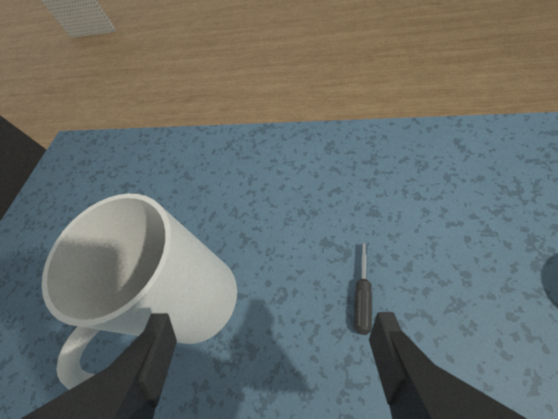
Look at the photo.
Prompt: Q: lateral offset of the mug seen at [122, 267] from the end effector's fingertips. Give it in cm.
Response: 11.3 centimetres left

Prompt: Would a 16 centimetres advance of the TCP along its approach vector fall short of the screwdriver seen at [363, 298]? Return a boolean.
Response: false

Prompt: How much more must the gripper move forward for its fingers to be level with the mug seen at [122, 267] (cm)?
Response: about 8.0 centimetres

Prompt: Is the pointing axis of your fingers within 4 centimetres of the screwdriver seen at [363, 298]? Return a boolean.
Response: false

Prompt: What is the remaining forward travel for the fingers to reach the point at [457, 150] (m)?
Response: about 0.182 metres

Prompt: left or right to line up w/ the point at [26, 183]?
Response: left

